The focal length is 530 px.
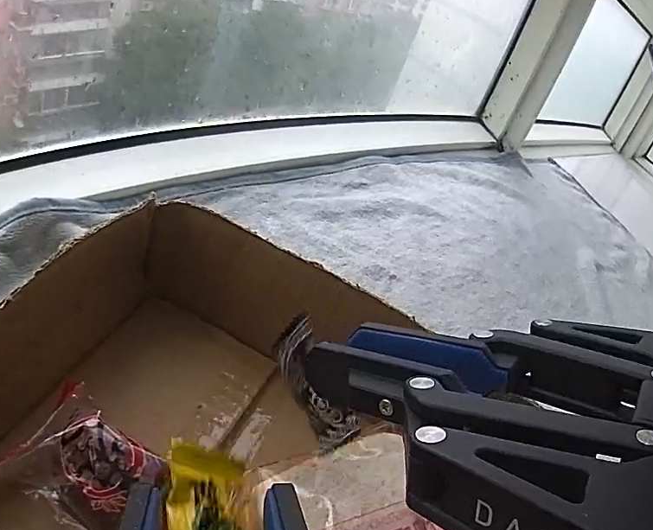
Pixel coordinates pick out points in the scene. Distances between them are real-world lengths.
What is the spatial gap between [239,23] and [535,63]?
1.386 feet

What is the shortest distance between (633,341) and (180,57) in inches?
12.41

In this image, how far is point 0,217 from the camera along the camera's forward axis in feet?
0.848

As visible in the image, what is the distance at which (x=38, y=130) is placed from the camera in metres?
0.295

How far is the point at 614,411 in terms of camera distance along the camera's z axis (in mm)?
136

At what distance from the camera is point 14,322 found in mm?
172

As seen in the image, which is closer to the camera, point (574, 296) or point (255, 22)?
point (255, 22)

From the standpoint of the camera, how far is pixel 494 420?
106 mm

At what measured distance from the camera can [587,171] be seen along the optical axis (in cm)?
83.3

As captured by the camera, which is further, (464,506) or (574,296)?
(574,296)

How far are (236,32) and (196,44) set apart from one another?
0.106ft

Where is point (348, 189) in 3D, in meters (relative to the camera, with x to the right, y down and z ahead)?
(0.020, -0.063, 0.442)

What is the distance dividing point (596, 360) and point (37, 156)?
32.3 centimetres

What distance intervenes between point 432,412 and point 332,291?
13.3cm

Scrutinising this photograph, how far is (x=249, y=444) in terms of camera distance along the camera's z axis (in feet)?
0.740

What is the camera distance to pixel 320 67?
1.435 ft

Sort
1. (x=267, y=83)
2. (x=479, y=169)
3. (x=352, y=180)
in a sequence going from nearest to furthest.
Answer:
(x=267, y=83) < (x=352, y=180) < (x=479, y=169)

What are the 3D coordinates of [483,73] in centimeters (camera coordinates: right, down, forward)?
(20.4, -24.3, 62.2)

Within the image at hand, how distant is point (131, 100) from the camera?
1.093ft

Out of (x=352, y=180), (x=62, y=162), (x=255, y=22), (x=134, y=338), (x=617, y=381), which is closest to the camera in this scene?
(x=617, y=381)

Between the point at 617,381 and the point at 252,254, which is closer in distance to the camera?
the point at 617,381

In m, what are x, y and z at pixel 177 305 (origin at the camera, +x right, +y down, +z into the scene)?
(-0.077, 0.021, 0.270)

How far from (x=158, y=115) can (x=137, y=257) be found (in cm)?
15.3
